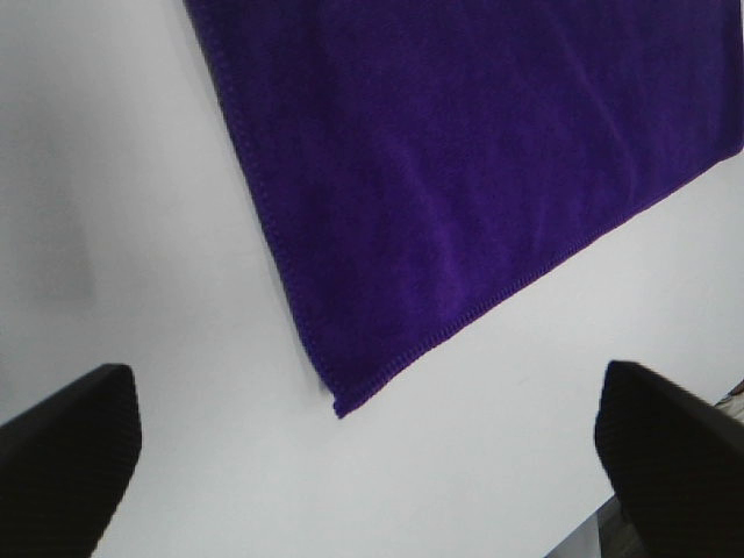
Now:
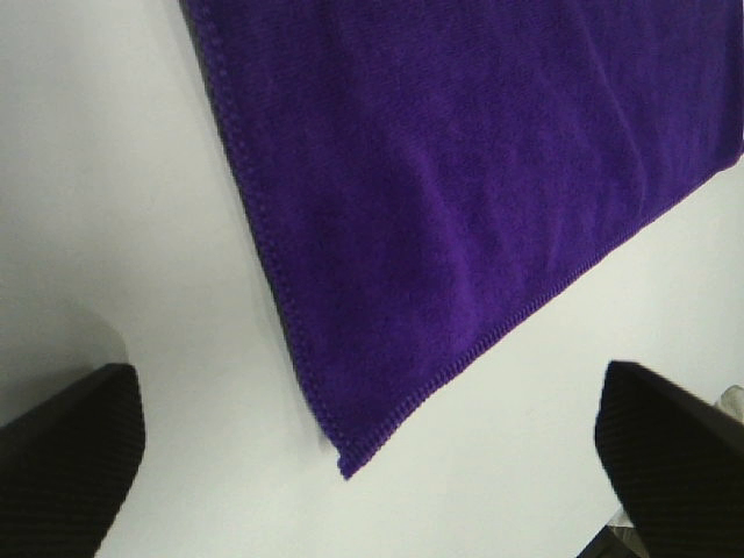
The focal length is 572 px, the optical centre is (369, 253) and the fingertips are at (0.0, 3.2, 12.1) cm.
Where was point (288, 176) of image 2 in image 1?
[286, 168]
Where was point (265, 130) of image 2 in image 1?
[266, 132]
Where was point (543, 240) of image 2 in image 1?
[528, 224]
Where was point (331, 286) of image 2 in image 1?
[326, 259]
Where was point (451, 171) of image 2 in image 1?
[433, 163]
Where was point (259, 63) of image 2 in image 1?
[260, 80]
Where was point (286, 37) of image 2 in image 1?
[282, 59]
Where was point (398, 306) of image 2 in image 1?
[387, 278]
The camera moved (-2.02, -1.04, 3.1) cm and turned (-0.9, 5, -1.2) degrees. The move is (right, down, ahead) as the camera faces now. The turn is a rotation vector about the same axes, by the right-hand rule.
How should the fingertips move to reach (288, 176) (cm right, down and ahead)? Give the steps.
In image 1: (286, 168)
Lens distortion: small
With the camera's turn undone = (286, 168) rotated by (0.9, -5, 1.2) degrees = (236, 155)
Shift in x = 236 − 288 = -52 px
Pixels from centre = 236 − 369 = -133 px
Depth = (focal length × move right − pixels from centre × move ahead) ÷ shift = (572 × (-2.02) − (-133) × 3.1) ÷ (-52) = (-1155.44 − (-412.3)) ÷ (-52) = -743.14 ÷ (-52) = 14.3 cm
Right of the camera = (x − centre x) × depth ÷ focal length = (288 − 369) × 14.3 ÷ 572 = -2.0 cm
Down from the camera = (y − centre y) × depth ÷ focal length = (176 − 253) × 14.3 ÷ 572 = -1.9 cm
Offset = (right, down, depth) − fingertips = (-2.0, -1.9, 14.3) − (0.0, 3.2, 12.1) = (-2.0, -5.1, 2.2) cm
Is that point where the fingertips would close? no
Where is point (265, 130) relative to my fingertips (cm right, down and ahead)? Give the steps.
In image 1: (266, 132)
Lens distortion: small
With the camera's turn undone = (266, 132) rotated by (0.9, -5, 1.2) degrees = (216, 117)
Shift in x = 216 − 265 = -49 px
Pixels from centre = 216 − 369 = -153 px
Depth = (focal length × move right − pixels from centre × move ahead) ÷ shift = (572 × (-2.02) − (-153) × 3.1) ÷ (-49) = (-1155.44 − (-474.3)) ÷ (-49) = -681.14 ÷ (-49) = 13.9 cm
Right of the camera = (x − centre x) × depth ÷ focal length = (265 − 369) × 13.9 ÷ 572 = -2.5 cm
Down from the camera = (y − centre y) × depth ÷ focal length = (130 − 253) × 13.9 ÷ 572 = -3.0 cm
Offset = (right, down, depth) − fingertips = (-2.5, -3.0, 13.9) − (0.0, 3.2, 12.1) = (-2.5, -6.2, 1.8) cm
Is that point where the fingertips would close? no
